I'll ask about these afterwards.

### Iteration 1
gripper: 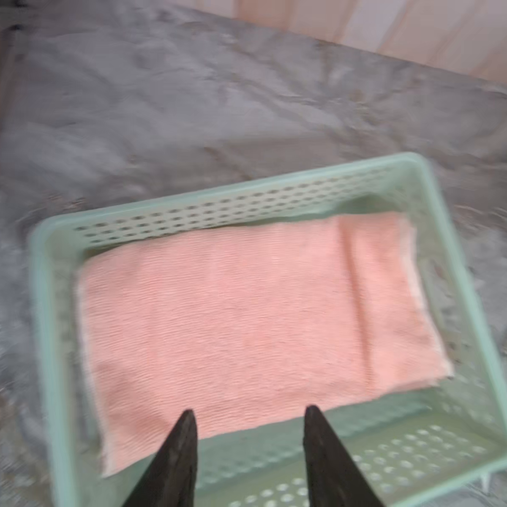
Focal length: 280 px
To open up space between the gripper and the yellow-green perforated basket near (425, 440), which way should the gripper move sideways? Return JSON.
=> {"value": "left"}
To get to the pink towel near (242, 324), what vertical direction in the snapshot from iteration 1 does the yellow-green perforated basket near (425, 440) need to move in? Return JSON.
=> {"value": "up"}

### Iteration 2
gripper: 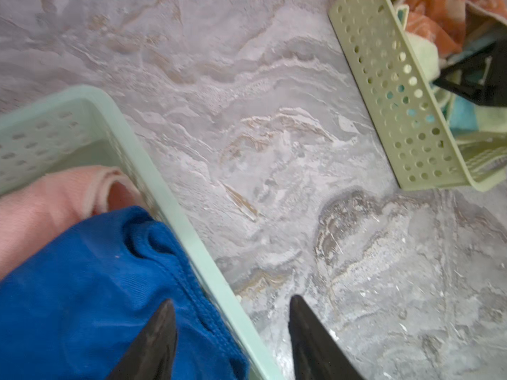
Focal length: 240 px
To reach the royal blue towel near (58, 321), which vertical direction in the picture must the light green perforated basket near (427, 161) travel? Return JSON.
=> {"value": "down"}
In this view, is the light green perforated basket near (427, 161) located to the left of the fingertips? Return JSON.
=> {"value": false}
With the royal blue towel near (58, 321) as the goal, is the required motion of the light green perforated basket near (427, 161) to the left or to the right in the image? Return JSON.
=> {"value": "left"}
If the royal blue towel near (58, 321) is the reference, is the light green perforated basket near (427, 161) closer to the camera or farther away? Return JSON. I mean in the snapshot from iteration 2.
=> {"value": "farther"}
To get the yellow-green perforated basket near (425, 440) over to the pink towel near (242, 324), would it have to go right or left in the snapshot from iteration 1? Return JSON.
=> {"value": "left"}
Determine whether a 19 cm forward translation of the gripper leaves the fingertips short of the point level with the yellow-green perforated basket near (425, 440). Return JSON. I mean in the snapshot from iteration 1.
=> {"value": false}
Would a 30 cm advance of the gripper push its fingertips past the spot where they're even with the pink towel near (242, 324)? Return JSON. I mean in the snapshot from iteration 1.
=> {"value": true}
